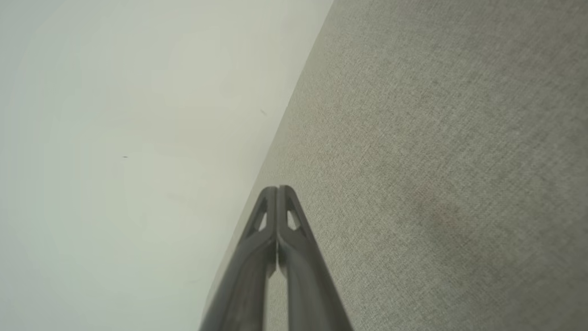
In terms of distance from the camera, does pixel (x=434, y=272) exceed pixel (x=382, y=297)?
no

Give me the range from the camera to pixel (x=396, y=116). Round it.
Maybe 19 cm.

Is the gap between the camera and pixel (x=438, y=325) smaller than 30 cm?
yes

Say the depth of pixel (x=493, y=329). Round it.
About 11 cm from the camera.

